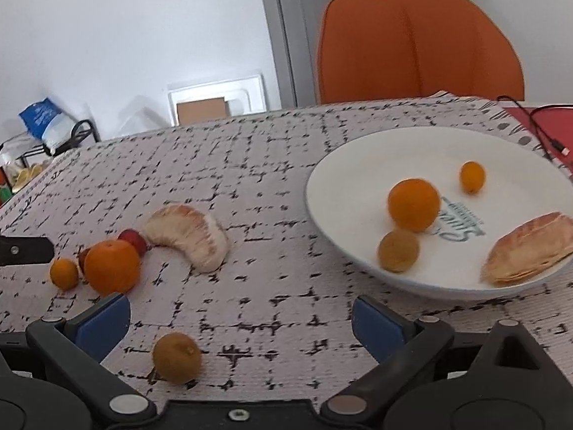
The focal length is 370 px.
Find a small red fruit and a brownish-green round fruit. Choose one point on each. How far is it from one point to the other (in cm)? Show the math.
Small red fruit: pixel (130, 236), depth ≈ 28.3 cm
Brownish-green round fruit: pixel (177, 355), depth ≈ 17.9 cm
Gap in the image plane ≈ 7.6 cm
Depth gap = 28.3 - 17.9 = 10.4 cm
Total distance = sqrt(gap in the image plane^2 + depth gap^2) = sqrt(7.6^2 + 10.4^2) = 12.9 cm
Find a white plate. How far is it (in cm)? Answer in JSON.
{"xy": [348, 188], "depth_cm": 27.4}
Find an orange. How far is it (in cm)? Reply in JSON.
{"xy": [415, 202], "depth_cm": 22.4}
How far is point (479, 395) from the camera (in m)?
0.051
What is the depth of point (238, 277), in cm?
24.9
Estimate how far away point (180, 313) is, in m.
0.230
